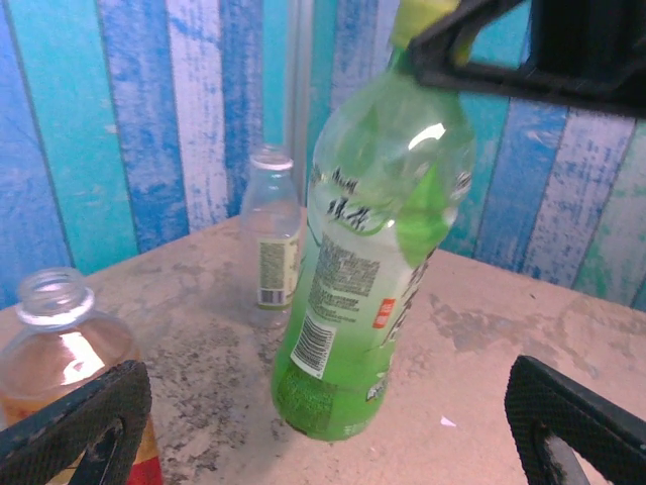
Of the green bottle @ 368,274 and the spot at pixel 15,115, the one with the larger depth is the spot at pixel 15,115.
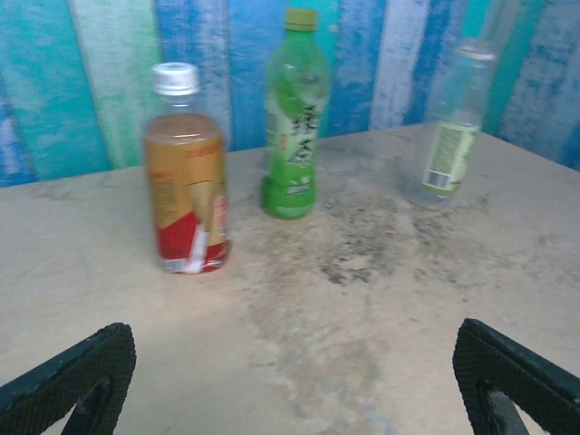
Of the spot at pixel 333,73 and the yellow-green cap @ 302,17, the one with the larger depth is the spot at pixel 333,73.
